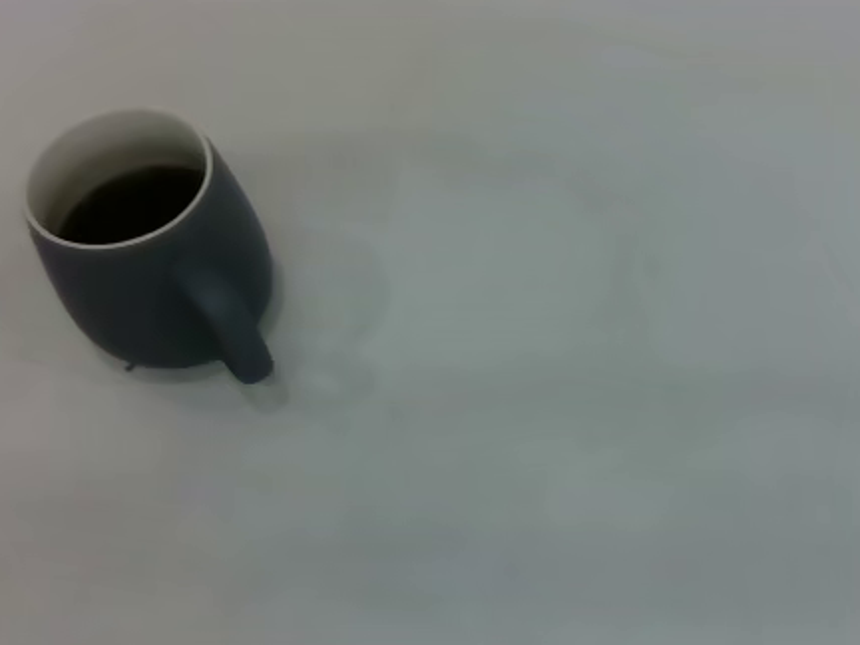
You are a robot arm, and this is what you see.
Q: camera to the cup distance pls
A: Depth: 49.4 cm.
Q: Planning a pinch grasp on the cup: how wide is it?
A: Something like 9.2 cm.
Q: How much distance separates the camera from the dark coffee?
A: Around 54.8 cm.
